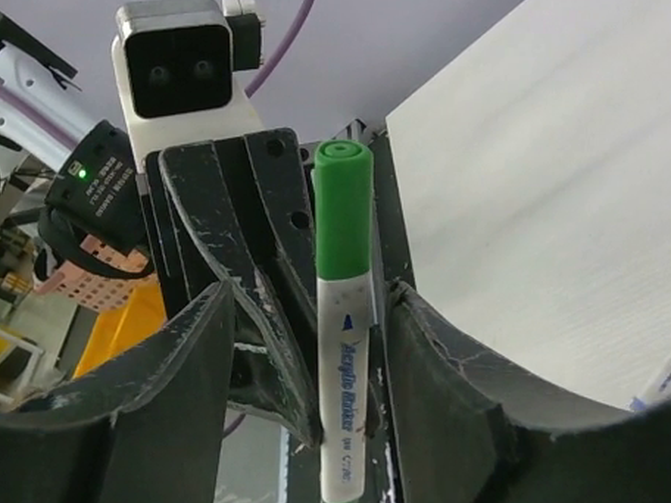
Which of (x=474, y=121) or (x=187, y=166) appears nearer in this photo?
(x=187, y=166)

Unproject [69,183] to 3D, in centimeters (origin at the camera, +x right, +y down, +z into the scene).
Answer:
(-13.1, -3.4, 27.6)

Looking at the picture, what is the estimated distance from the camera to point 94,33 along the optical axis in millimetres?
695

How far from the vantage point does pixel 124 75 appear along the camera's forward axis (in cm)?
21.8

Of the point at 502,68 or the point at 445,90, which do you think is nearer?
the point at 502,68

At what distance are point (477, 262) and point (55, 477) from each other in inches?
18.27

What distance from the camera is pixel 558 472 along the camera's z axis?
45mm

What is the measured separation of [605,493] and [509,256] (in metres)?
0.442

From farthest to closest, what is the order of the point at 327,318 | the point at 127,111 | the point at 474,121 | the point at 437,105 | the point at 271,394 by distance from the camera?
the point at 437,105
the point at 474,121
the point at 127,111
the point at 271,394
the point at 327,318

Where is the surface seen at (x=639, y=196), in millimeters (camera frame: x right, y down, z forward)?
(211, -39, 403)

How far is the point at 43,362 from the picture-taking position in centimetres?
427.0

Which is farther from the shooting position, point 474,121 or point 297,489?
point 474,121

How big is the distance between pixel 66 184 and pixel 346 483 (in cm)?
19.9

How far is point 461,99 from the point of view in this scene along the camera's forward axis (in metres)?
0.631

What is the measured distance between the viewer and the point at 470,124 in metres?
0.595

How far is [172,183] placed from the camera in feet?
0.682

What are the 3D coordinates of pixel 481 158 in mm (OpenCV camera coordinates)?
(140, -90, 553)

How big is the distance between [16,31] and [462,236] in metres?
0.395

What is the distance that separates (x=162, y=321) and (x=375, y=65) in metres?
0.488

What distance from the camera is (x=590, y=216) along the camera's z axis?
1.393 feet

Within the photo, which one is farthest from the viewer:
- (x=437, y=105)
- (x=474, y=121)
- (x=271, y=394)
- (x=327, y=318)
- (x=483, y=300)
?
(x=437, y=105)

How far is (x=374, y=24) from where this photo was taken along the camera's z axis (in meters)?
0.695

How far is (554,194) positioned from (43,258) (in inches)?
31.37
